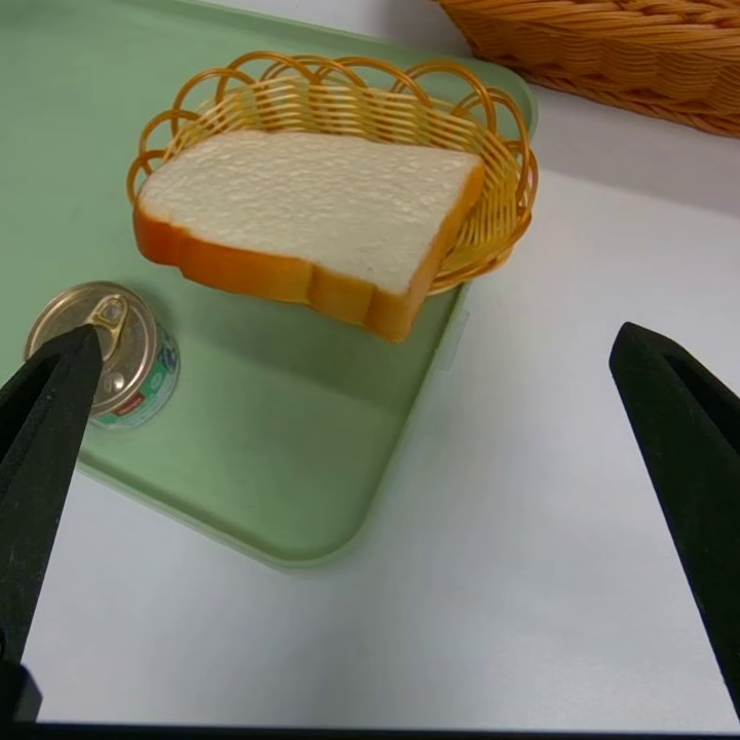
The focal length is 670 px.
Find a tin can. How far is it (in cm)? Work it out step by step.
Pixel: (142, 361)
Endpoints: (55, 298), (162, 405)
Span in the image = √((162 − 55)² + (405 − 298)²) = 151 px
Physical span ≈ 7.2 cm
Distance from the camera = focal length × physical span / span in the image = 670 × 7.2 / 151 = 31.9 cm
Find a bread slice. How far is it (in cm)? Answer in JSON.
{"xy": [293, 217], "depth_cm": 25.9}
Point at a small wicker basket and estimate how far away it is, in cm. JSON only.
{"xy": [284, 94], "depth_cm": 31.9}
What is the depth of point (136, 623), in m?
0.298
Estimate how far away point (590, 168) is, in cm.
32.3
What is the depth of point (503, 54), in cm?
32.7
